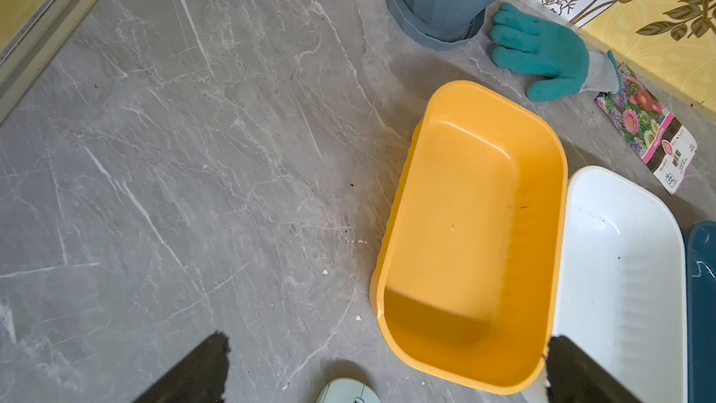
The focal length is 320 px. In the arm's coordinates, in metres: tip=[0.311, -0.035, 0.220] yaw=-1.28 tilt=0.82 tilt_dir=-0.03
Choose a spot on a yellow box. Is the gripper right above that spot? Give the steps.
Yellow box: at (564, 170)
Going straight down, the gripper lands at: (306, 302)
Gap right in the image ≈ 0.240 m
Gap up in the image ≈ 0.115 m
Image right, in the arm's axes = (cos(yaw), sin(yaw)) = (cos(-1.28), sin(-1.28)) = (0.287, -0.958)
Image up, in the arm's axes = (-sin(yaw), cos(yaw)) = (0.958, 0.287)
Move = gap right × image right + gap up × image up = 0.240 × (0.287, -0.958) + 0.115 × (0.958, 0.287) = (0.179, -0.197) m
Target = tip + move = (0.311, -0.035) + (0.179, -0.197) = (0.490, -0.232) m
Distance to move = √(0.179² + (-0.197)²) = 0.266 m
Lined up (within 0.02 m)? 0.266 ≥ 0.02, so no
